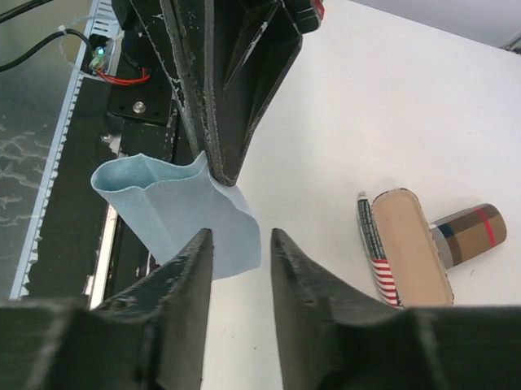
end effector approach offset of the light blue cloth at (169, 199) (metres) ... 0.01
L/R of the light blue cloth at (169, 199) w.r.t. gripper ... left
